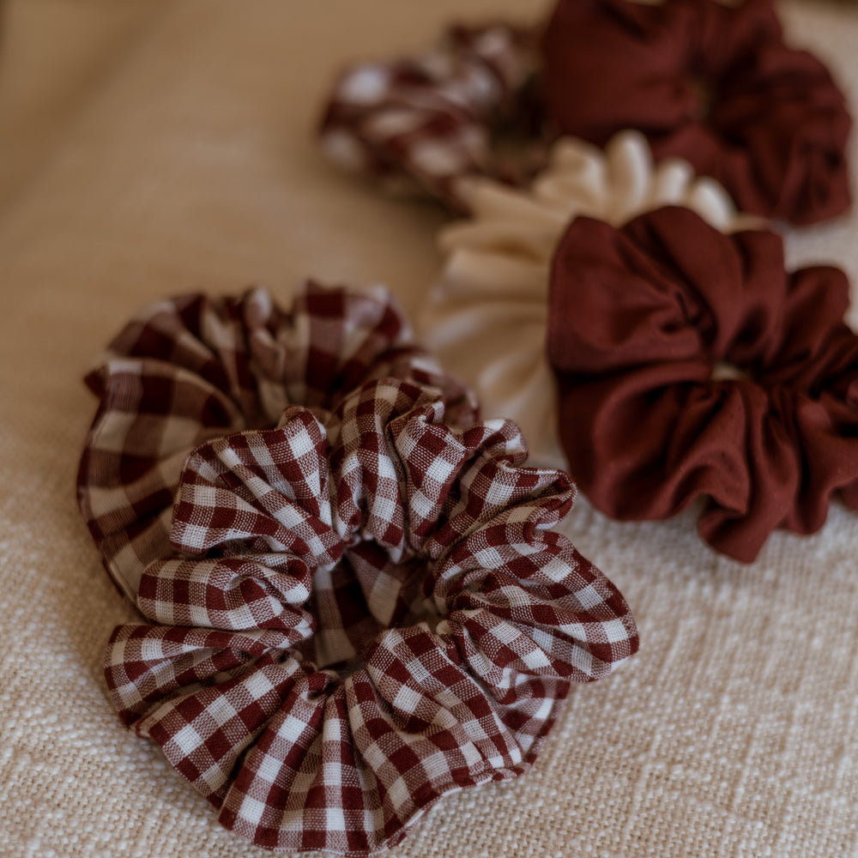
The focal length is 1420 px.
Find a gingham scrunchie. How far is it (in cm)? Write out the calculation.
Location: (440, 113)
Opposite edges: (322, 146), (533, 87)
Size in pixels = √((533 - 322)² + (146 - 87)²) = 219 px
Real size ≈ 7.7 cm
Distance from the camera = focal length × real size / size in pixels = 1420 × 7.7 / 219 = 49.9 cm
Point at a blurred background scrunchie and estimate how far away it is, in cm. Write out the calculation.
Location: (518, 268)
Opposite edges: (459, 373), (642, 136)
Size in pixels = √((642 - 459)² + (373 - 136)²) = 299 px
Real size ≈ 9.4 cm
Distance from the camera = focal length × real size / size in pixels = 1420 × 9.4 / 299 = 44.6 cm
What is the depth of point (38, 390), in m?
0.419
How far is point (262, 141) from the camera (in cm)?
51.1
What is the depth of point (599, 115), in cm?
47.1
